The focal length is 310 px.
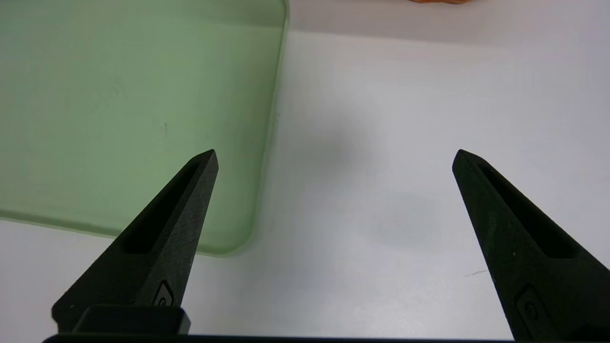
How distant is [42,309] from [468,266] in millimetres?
404

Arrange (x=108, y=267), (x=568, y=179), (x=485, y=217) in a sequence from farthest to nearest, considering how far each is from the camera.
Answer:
(x=568, y=179), (x=485, y=217), (x=108, y=267)

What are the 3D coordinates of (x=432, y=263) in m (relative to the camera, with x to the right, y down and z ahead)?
(0.110, 0.080, 0.272)

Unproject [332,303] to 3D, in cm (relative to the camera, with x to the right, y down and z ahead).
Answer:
(2.3, 11.6, 27.6)

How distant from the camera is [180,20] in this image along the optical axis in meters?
0.32

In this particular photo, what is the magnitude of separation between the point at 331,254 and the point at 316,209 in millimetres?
43

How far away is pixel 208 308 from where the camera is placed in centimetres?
28.5

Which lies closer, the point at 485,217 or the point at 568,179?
the point at 485,217

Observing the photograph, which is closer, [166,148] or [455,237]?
[455,237]

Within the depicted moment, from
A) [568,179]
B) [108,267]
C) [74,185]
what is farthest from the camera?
[74,185]

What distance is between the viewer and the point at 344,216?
283mm

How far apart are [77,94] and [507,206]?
386 mm

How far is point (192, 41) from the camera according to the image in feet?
1.03

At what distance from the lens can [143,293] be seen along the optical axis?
6.4 centimetres

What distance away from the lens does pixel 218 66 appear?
0.31m

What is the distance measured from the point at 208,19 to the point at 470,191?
308 mm

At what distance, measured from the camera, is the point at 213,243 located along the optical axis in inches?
11.42

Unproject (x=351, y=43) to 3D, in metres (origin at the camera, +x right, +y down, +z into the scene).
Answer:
(0.043, -0.126, 0.300)

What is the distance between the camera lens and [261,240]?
0.29m

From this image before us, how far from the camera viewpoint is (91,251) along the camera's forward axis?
30.1 centimetres

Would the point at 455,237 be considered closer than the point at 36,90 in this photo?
Yes

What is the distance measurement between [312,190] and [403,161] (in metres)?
0.09

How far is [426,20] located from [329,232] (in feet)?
0.73
